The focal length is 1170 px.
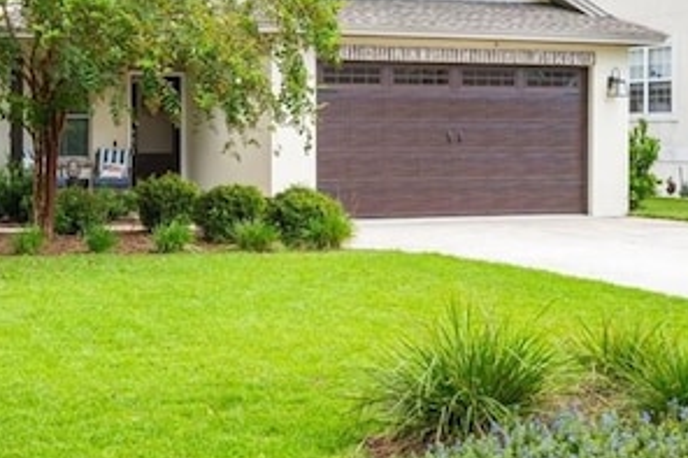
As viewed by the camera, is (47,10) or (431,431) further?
(47,10)

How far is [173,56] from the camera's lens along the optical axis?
11429mm

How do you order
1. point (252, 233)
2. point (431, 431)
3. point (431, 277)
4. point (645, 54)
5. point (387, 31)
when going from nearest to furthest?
1. point (431, 431)
2. point (431, 277)
3. point (252, 233)
4. point (387, 31)
5. point (645, 54)

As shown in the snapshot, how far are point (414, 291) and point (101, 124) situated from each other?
9.69 m

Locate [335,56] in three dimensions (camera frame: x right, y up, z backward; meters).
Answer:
(-0.09, 1.95, -13.17)

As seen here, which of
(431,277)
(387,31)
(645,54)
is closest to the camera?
(431,277)

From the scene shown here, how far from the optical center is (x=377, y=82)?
53.5 ft

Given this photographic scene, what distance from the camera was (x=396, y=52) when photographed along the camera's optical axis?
638 inches

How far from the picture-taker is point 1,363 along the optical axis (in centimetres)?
675

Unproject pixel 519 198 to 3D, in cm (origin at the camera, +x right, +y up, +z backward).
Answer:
(256, 46, -1744)

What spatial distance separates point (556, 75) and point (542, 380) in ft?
41.9

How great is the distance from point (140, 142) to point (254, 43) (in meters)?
7.19

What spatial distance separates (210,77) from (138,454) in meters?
7.00

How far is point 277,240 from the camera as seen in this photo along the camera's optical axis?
1270cm

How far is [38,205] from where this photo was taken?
12.8 metres

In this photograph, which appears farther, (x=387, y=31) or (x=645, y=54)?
(x=645, y=54)

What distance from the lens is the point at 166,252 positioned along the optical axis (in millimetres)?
12188

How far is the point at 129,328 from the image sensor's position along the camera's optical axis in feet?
25.8

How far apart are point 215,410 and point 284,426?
1.50 ft

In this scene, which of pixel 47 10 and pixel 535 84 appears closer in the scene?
pixel 47 10

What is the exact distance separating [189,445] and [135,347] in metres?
2.12

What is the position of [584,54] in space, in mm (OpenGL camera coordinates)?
(3553, 2595, -17528)

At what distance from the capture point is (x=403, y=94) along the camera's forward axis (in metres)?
16.5
